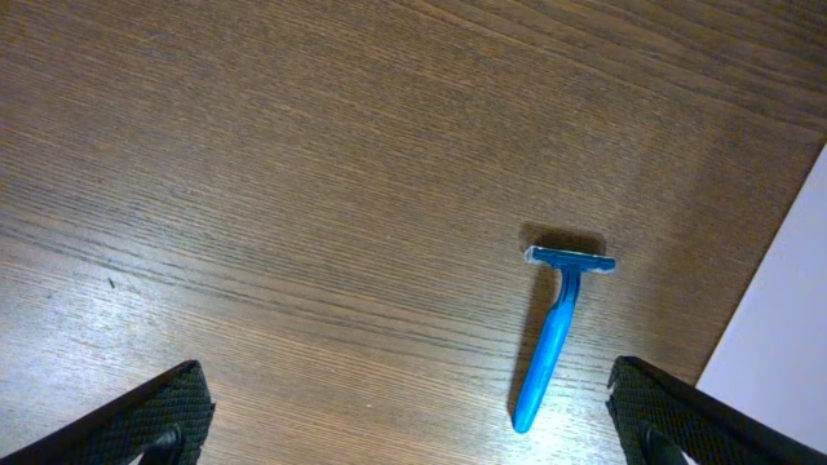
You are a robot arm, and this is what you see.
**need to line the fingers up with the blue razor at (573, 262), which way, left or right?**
Right

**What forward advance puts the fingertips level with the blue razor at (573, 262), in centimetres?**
About 10.7 centimetres

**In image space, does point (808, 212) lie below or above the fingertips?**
Above

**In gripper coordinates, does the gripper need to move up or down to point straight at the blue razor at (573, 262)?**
Down

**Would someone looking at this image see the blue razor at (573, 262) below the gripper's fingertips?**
No

